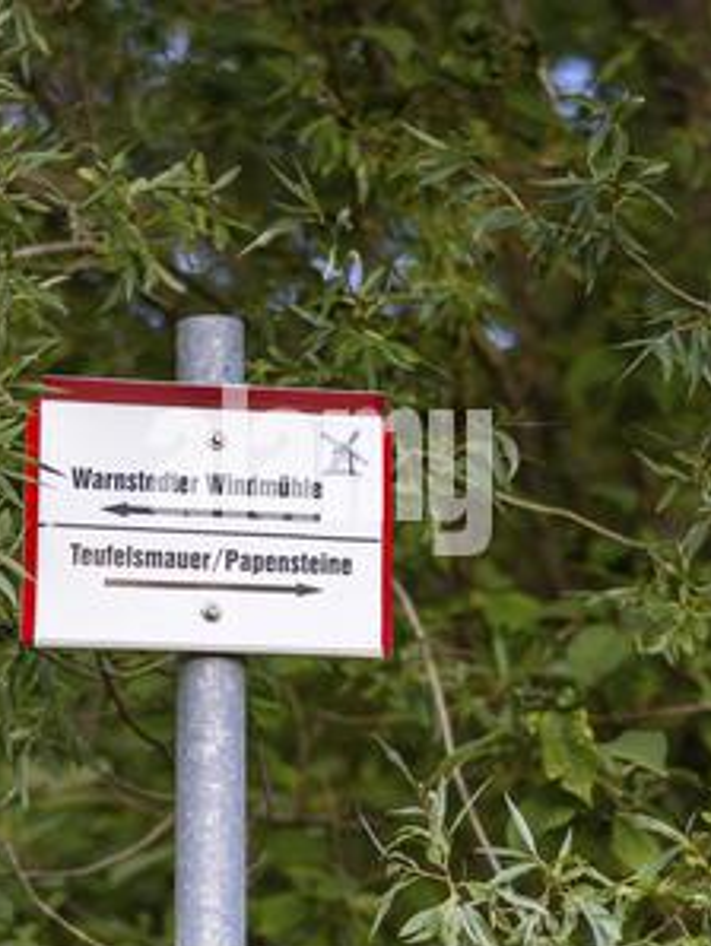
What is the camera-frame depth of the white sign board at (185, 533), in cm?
351.3
